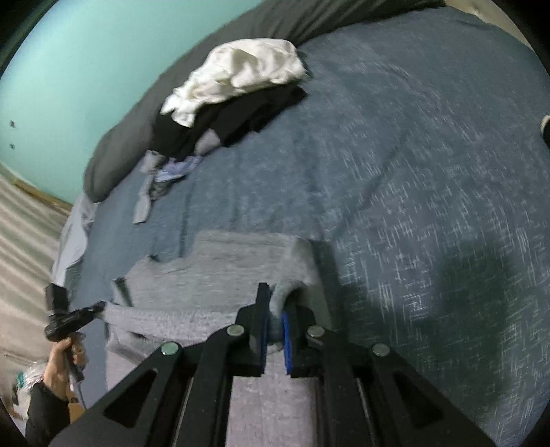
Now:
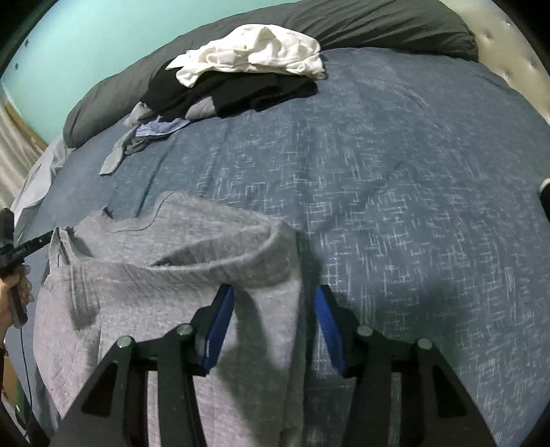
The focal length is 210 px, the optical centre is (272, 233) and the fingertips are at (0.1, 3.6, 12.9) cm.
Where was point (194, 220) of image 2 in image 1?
[230, 251]
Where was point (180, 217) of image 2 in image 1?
[219, 251]
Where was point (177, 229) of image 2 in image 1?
[219, 261]
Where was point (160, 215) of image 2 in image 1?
[202, 253]
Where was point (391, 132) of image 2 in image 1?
[382, 118]
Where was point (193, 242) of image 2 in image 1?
[234, 269]
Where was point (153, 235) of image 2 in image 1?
[200, 270]
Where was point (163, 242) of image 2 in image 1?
[209, 274]
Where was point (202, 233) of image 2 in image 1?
[240, 260]
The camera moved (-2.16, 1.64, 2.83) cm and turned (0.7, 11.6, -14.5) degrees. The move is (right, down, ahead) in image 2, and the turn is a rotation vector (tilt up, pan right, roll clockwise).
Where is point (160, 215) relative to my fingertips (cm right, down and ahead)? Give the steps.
In image 1: (202, 253)
Lens distortion: large, but it has little effect on this depth
Without the rotation = (202, 253) rotated by (-0.7, -11.6, 14.5) degrees = (147, 232)
Parallax in y = 232 - 215 = 17 px
Pixels from centre = 232 - 233 = -1 px
Depth = (focal length * move down - pixels from centre * move ahead) / parallax = (210 * 1.64 - (-1) * 2.83) / 17 = (344.4 - (-2.83)) / 17 = 347.23 / 17 = 20.4 cm
Right of the camera ~ -12.2 cm
Down from the camera ~ -1.9 cm
From the fingertips = (right, down, depth) - fingertips = (-12.2, -1.9, 20.4) - (0.1, 3.6, 12.9) = (-12.3, -5.5, 7.5) cm
If I closed now, would that point be between the fingertips? no
